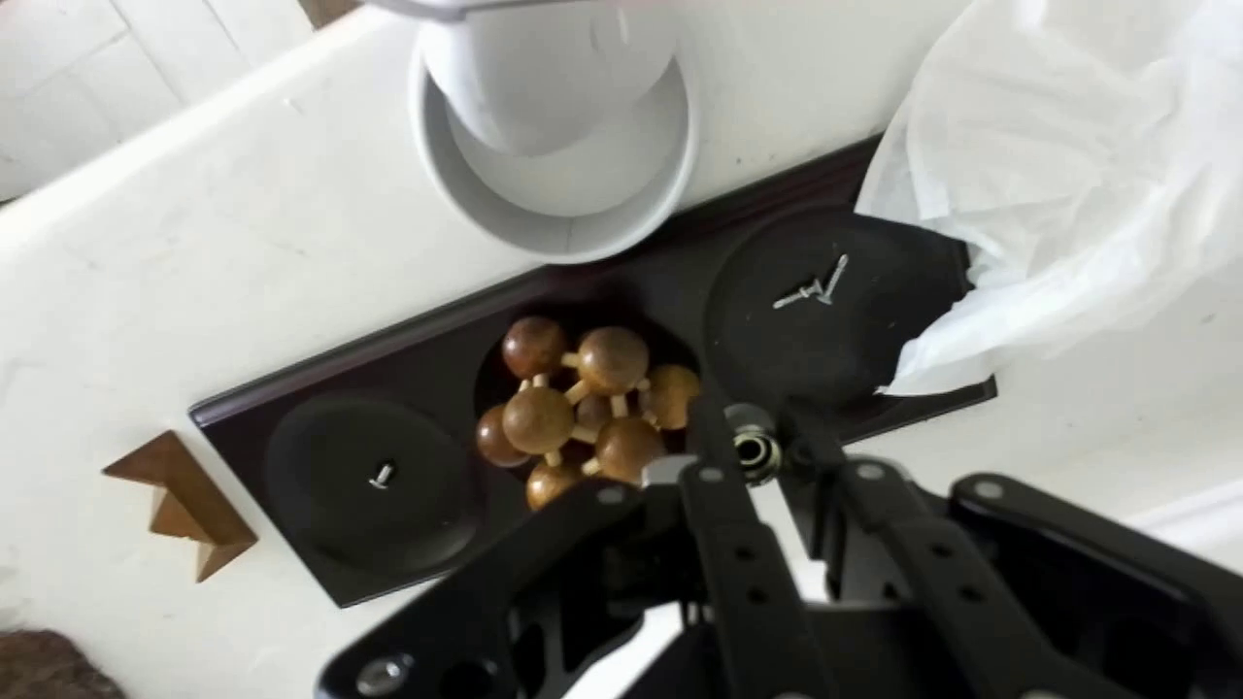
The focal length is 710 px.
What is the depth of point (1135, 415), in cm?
29.2
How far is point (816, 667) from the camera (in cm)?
7.5
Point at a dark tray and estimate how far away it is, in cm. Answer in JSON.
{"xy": [350, 383], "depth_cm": 27.5}
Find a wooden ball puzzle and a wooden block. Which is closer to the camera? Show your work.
Wooden ball puzzle: at (538, 420), depth: about 22.9 cm
Wooden block: at (189, 505), depth: about 29.3 cm
Comparison: 22.9 < 29.3
Closer to the camera: wooden ball puzzle
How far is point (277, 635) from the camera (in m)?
0.35
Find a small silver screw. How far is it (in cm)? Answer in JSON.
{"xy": [383, 475], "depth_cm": 29.5}
